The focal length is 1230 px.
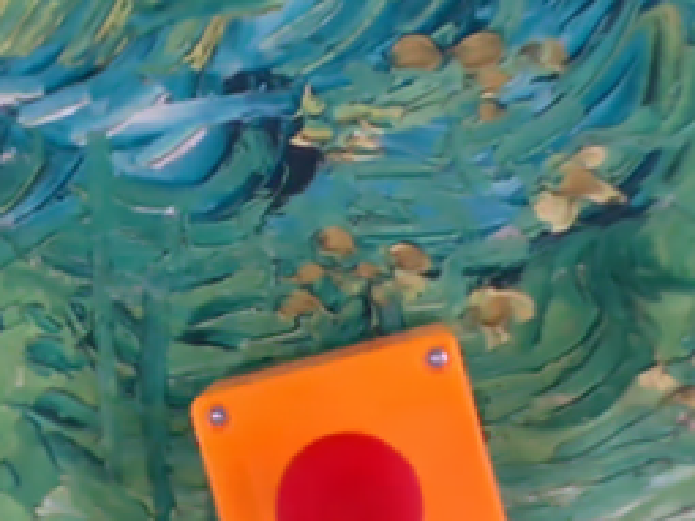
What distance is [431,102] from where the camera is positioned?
0.402 m

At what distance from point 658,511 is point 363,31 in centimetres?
18.5

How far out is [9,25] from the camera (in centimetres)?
40.6

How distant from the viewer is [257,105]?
1.327 ft

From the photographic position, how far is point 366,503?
0.324m

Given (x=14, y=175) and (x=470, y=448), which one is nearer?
(x=470, y=448)

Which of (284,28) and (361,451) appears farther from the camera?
(284,28)

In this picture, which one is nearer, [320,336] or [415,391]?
[415,391]

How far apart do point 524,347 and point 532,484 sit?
4.5 centimetres

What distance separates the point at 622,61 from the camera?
39.9cm

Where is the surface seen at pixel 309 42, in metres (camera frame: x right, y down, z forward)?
(-0.012, -0.071, 0.403)

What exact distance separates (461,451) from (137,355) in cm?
12.4

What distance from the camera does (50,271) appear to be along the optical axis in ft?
1.341

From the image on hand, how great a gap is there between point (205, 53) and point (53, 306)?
98 millimetres

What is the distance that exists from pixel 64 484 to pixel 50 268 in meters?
0.072

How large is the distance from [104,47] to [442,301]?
0.139 m

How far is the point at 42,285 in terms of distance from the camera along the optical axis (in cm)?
40.9

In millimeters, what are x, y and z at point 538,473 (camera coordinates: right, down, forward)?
(63, 70, 404)

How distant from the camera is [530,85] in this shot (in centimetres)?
40.1

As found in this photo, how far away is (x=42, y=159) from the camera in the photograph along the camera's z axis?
40.8cm

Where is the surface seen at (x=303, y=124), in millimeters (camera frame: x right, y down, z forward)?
(-14, -45, 404)
